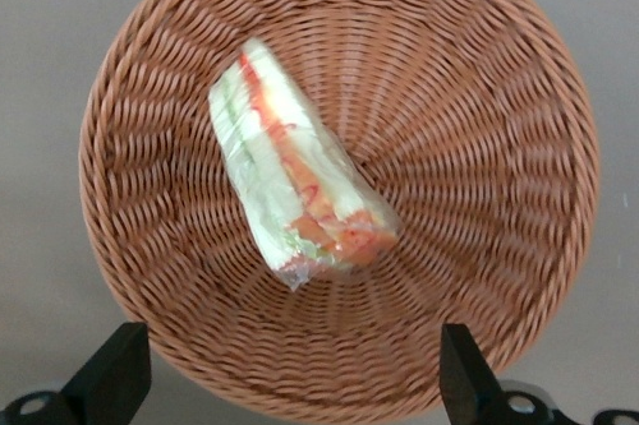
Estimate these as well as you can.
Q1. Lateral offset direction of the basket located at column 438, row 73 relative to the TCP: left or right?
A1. Right.

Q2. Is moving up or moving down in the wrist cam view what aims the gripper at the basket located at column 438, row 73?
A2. Up.

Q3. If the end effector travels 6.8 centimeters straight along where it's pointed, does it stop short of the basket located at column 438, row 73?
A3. Yes.

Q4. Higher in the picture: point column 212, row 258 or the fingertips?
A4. Point column 212, row 258.

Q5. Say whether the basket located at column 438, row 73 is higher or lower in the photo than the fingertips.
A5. Higher.

